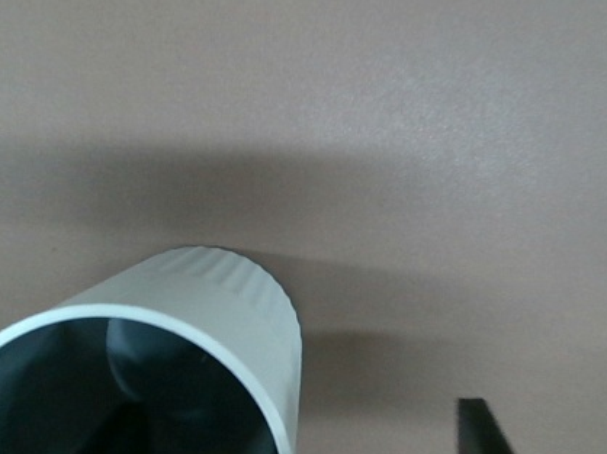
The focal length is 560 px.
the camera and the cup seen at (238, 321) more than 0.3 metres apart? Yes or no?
No
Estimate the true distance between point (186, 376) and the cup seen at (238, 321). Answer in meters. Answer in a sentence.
The vector from point (186, 376) to the cup seen at (238, 321) has a length of 0.082 metres.
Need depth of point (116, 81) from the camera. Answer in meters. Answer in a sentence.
Point (116, 81) has a depth from the camera of 0.207 metres.
